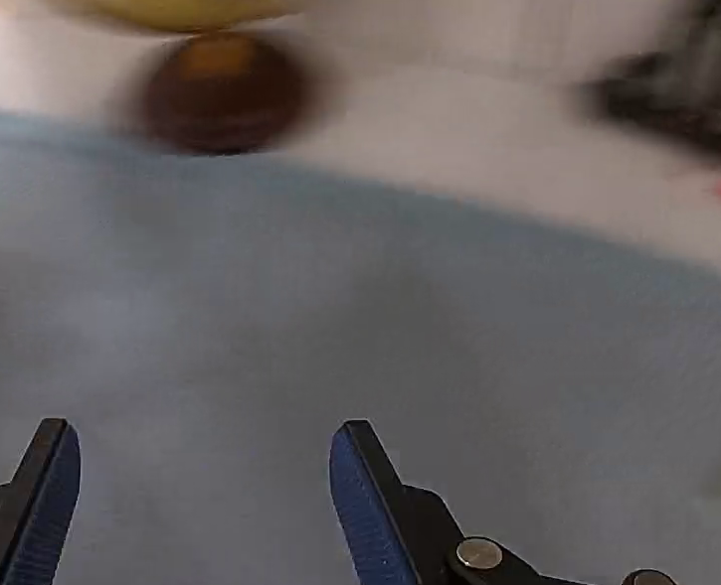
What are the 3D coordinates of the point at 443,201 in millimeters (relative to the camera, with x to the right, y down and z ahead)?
(48, -51, 347)

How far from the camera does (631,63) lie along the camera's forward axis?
0.40 meters

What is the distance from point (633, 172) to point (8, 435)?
39.7cm

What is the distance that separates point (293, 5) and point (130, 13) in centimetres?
8.4

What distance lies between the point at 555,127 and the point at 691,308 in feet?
0.53

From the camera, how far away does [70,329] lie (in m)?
0.27

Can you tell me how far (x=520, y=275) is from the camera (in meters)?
0.31

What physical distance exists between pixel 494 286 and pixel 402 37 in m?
0.24

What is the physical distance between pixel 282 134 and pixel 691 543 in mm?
320

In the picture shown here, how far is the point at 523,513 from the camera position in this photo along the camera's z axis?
0.767ft

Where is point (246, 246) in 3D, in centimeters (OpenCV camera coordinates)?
(-5.8, -2.3, 31.0)

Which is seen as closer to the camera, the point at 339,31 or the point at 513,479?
the point at 513,479

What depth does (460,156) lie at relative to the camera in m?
0.38

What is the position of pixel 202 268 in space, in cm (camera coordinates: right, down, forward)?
(-7.8, -1.2, 29.8)

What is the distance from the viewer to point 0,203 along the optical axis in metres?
0.32

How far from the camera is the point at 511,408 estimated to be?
26.4 cm

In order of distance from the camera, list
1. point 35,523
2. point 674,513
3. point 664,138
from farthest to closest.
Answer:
point 664,138 → point 674,513 → point 35,523

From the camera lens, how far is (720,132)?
0.39m

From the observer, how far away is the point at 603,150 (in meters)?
0.39

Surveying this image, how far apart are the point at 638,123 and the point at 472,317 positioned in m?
0.23

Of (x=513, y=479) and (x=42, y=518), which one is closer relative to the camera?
(x=42, y=518)

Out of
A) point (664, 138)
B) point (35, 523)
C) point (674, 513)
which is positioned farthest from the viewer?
point (664, 138)

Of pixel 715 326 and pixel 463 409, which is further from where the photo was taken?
pixel 715 326
